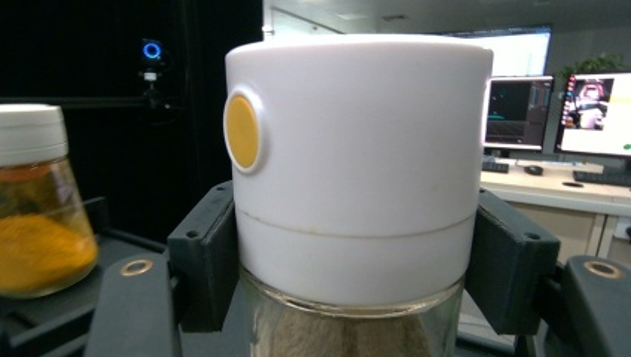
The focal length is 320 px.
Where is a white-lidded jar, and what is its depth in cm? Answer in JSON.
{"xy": [357, 170], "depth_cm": 5.6}
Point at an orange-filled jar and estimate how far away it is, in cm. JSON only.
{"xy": [40, 216], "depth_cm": 19.9}
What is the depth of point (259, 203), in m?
0.066
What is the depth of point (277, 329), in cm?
7.2
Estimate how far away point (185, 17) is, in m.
1.107
